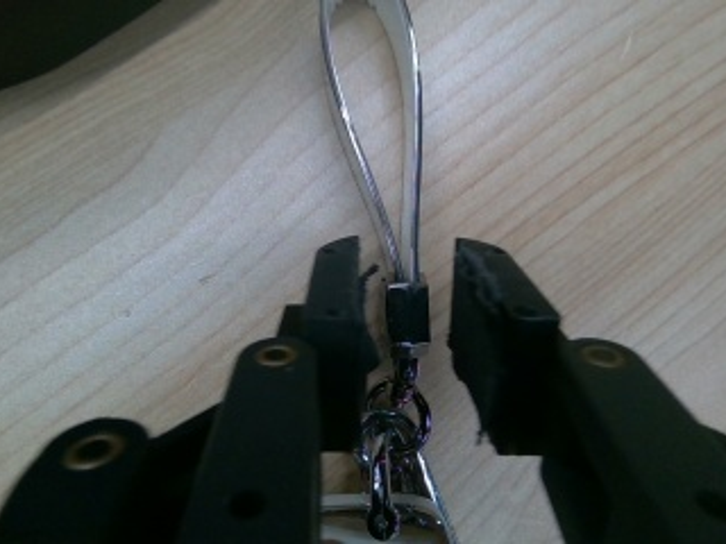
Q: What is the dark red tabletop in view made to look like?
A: It's pale, not dark red, with a wood grain.
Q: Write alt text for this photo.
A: A black two-jawed gripper reaches around a looped strap with metal rings on a wooden surface.
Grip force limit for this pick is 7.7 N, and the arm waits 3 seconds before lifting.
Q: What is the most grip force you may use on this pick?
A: 7.7 N
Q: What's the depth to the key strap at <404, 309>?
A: 3.7 in
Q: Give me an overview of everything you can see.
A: Two black gripper jaws come in from the bottom of the view, one on either side of a shiny metal clasp. The clasp joins a looped strap to some metal rings and another looped piece, all lying on light wood-grain. A dark object is partly visible in the top left corner.
